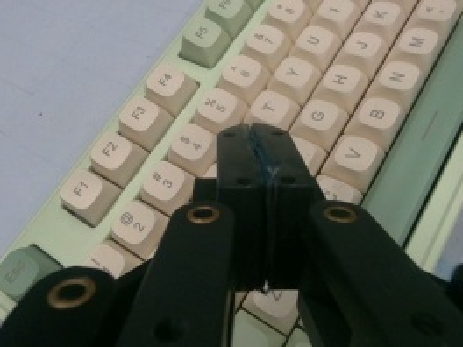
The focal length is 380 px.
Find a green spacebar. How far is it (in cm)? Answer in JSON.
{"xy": [409, 170], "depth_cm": 13.1}
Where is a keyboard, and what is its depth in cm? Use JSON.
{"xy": [370, 60], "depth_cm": 15.2}
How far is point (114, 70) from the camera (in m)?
0.229
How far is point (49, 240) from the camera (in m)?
0.151
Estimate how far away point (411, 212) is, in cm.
12.5
